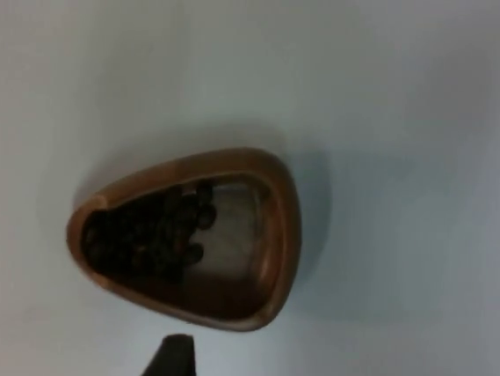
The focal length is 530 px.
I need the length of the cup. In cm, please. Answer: 9.6 cm
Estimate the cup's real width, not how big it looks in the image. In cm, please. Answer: 6.8 cm
